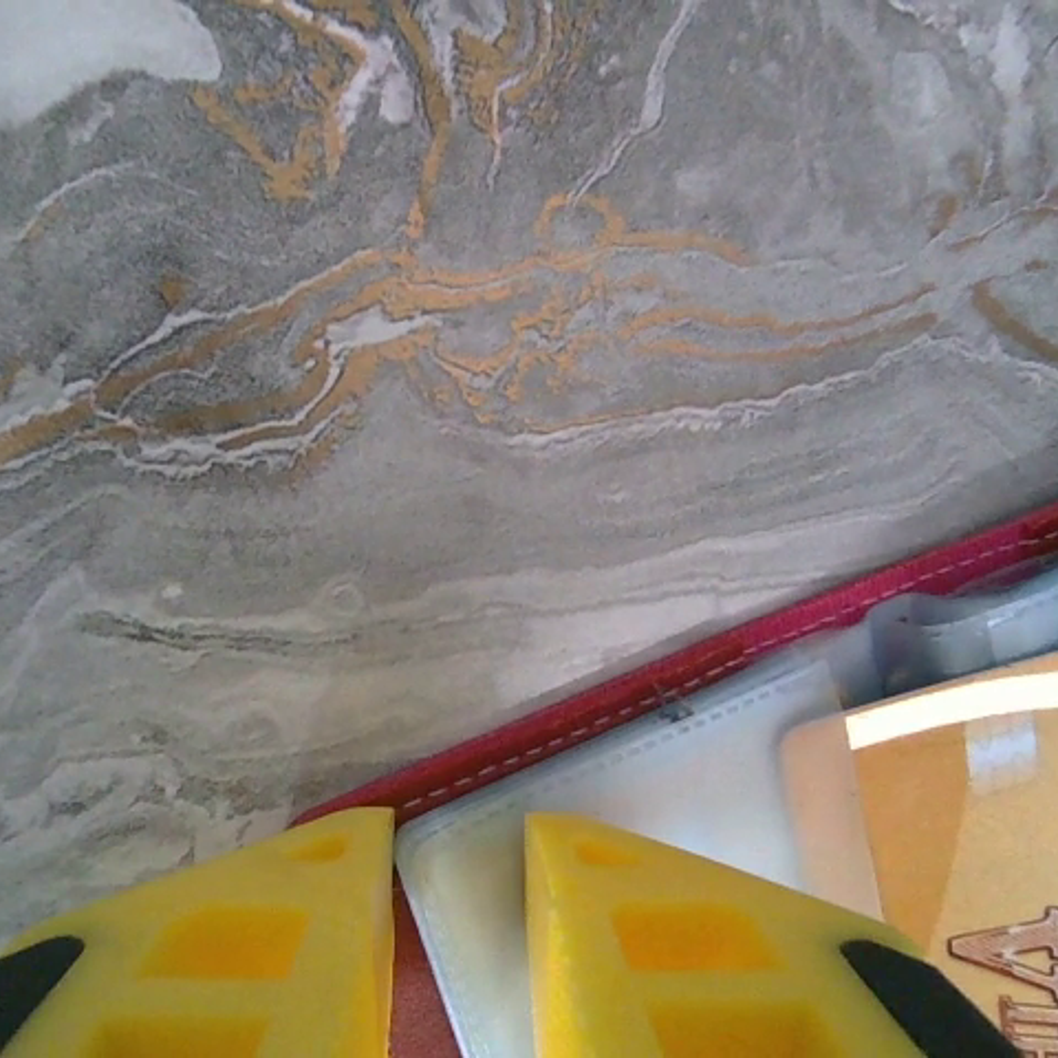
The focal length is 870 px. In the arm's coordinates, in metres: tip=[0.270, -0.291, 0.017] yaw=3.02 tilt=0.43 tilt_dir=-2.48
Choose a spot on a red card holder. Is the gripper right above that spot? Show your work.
Red card holder: at (428, 783)
Going straight down, the gripper lands at: (456, 850)
Error right in the picture: about -0.002 m
Error up in the picture: about 0.006 m
Picture right, in the arm's axes = (cos(yaw), sin(yaw)) = (cos(3.02), sin(3.02)) = (-0.993, 0.121)
Picture up, in the arm's axes = (-sin(yaw), cos(yaw)) = (-0.121, -0.993)
Move = error right * picture right + error up * picture up = -0.002 * (-0.993, 0.121) + 0.006 * (-0.121, -0.993) = (0.001, -0.006) m
Target = tip + move = (0.270, -0.291) + (0.001, -0.006) = (0.271, -0.297) m
Length of the move = sqrt(0.001^2 + (-0.006)^2) = 0.006 m
Lined up (within 0.02 m)? 0.006 < 0.02, so yes
